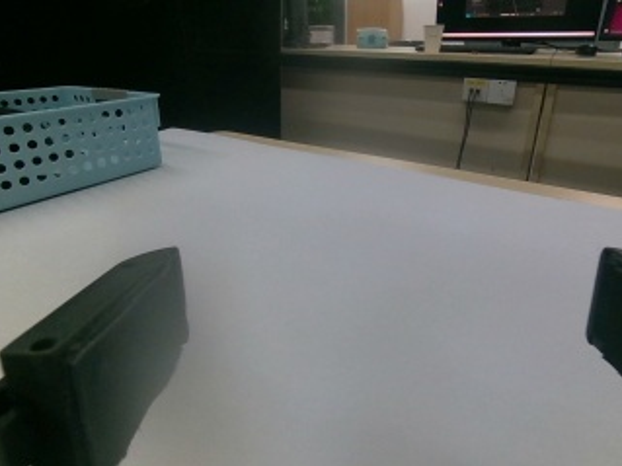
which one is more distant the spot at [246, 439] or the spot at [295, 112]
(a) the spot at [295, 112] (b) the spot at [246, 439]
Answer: a
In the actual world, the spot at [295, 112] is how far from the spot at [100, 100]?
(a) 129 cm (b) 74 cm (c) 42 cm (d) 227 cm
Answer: a
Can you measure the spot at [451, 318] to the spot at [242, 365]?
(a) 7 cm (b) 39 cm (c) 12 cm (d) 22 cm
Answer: c
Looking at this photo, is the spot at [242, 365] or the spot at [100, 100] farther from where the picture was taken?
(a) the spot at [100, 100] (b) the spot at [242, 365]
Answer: a
